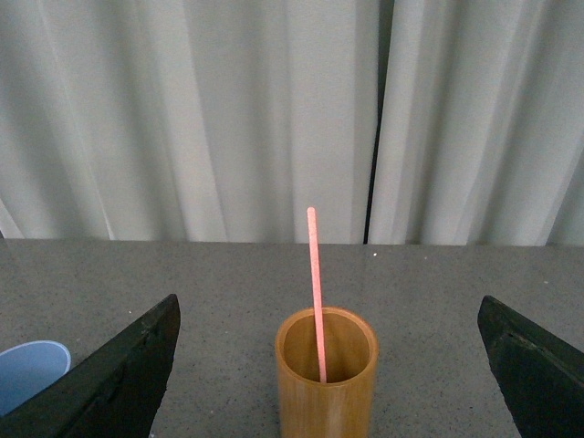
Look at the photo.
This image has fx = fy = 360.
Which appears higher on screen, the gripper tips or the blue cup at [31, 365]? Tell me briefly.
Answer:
The gripper tips are higher in the photo.
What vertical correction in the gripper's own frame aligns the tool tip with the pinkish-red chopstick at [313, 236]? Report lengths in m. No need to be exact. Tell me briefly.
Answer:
Move the gripper 0.09 meters down.
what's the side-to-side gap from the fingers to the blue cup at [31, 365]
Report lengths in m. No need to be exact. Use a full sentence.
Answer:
In the left-right direction, the blue cup at [31, 365] is displaced from the claw by 0.24 meters to the left.
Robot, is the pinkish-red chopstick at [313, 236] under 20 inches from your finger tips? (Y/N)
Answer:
Y.
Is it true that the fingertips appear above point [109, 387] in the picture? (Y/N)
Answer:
Y.
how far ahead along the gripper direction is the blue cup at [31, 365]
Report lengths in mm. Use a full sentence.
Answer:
In the gripper's forward direction, the gap from the tips to the blue cup at [31, 365] measures 135 millimeters.
